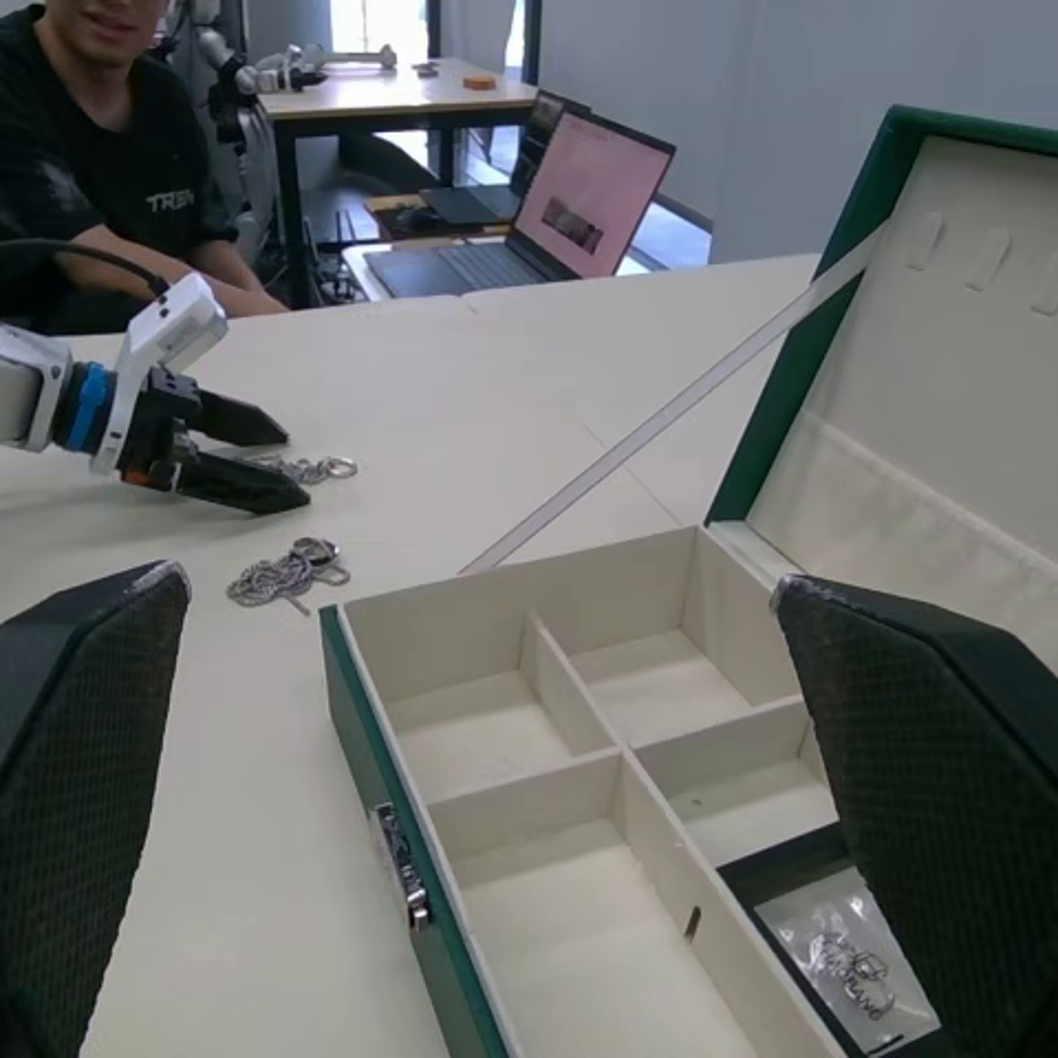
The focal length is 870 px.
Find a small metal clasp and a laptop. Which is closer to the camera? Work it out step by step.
Small metal clasp: at (391, 843), depth ≈ 24.5 cm
Laptop: at (602, 170), depth ≈ 113.3 cm
Comparison: 24.5 < 113.3
Answer: small metal clasp
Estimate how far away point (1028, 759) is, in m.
0.064
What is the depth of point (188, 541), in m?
0.463
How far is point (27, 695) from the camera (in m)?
0.067
